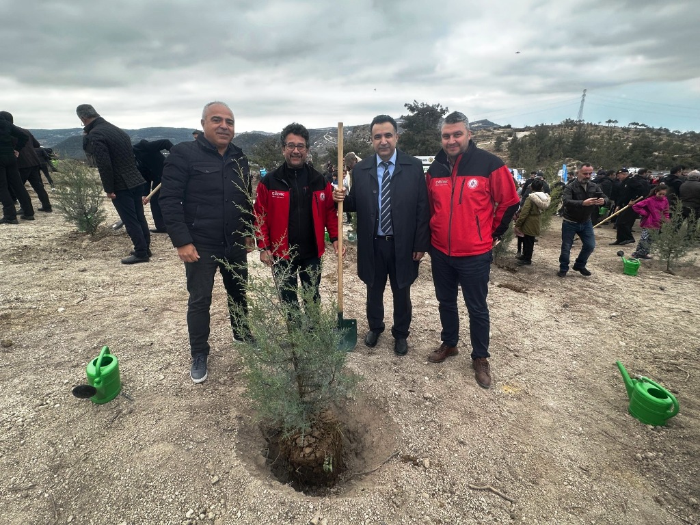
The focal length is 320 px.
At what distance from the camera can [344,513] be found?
71.4 inches

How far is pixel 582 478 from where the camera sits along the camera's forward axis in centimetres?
209

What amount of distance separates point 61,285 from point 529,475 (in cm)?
592

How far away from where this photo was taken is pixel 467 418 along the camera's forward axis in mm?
2533

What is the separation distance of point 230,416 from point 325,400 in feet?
2.78

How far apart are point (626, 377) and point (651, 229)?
5.96m

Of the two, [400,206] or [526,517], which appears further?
[400,206]

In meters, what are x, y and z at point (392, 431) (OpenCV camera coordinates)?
(0.32, 1.28, 2.43)

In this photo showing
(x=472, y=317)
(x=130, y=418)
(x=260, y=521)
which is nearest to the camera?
(x=260, y=521)

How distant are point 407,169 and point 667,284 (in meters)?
5.84

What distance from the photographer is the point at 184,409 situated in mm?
2514

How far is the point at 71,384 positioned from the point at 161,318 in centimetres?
120

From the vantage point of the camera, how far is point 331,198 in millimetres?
3059

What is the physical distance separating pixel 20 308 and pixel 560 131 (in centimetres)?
4924

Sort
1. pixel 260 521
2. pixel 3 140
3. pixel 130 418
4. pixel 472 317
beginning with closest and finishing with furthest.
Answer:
pixel 260 521 → pixel 130 418 → pixel 472 317 → pixel 3 140

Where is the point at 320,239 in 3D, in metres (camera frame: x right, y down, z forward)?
(-0.28, -0.21, 2.99)

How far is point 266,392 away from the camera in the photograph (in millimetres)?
2049

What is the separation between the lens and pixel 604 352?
3547 mm

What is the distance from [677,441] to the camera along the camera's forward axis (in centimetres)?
236

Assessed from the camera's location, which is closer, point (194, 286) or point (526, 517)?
point (526, 517)

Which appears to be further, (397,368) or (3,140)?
(3,140)

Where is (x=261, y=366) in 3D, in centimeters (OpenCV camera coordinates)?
(-60, 70, 217)

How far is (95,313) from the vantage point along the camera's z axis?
3898mm
